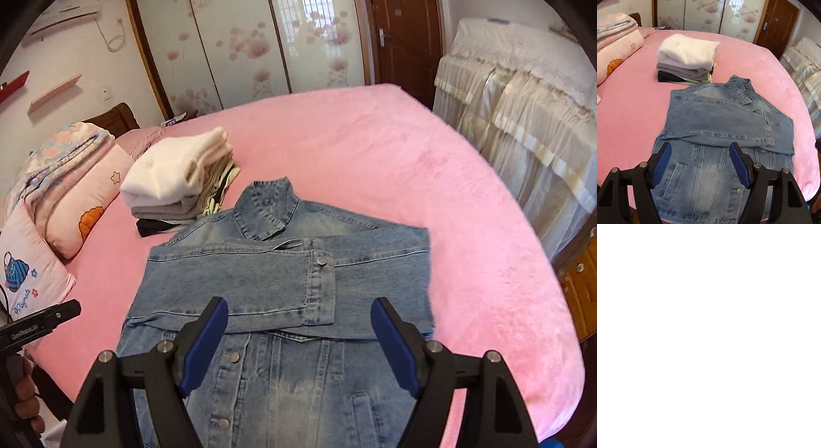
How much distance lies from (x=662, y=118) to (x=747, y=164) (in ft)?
1.102

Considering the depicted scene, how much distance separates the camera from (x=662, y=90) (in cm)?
42.8

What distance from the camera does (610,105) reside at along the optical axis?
331 millimetres

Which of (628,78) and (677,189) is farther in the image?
(628,78)

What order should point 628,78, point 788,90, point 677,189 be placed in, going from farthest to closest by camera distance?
point 788,90 > point 628,78 > point 677,189

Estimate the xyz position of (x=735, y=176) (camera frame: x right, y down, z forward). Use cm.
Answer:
(8.4, 19.2, 27.1)

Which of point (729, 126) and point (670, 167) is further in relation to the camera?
point (729, 126)

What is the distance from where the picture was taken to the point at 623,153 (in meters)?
0.244

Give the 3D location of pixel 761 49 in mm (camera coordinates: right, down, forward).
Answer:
(703, -812, 1094)

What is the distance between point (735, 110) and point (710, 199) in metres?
0.323

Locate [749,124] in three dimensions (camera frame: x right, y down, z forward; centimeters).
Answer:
(15.8, 4.8, 38.7)

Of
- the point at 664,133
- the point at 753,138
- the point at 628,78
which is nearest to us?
the point at 664,133

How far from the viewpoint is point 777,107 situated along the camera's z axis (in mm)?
483

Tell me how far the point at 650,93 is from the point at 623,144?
24.3 centimetres

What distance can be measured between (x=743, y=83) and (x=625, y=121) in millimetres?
553

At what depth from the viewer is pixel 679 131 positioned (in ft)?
1.056

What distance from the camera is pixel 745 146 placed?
336 mm

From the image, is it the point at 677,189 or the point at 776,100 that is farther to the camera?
the point at 776,100

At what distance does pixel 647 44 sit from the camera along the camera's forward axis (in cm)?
74.1

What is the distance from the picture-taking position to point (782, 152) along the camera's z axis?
335mm

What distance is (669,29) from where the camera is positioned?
143.8cm

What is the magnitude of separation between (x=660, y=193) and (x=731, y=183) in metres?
0.205

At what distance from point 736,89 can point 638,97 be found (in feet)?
1.458
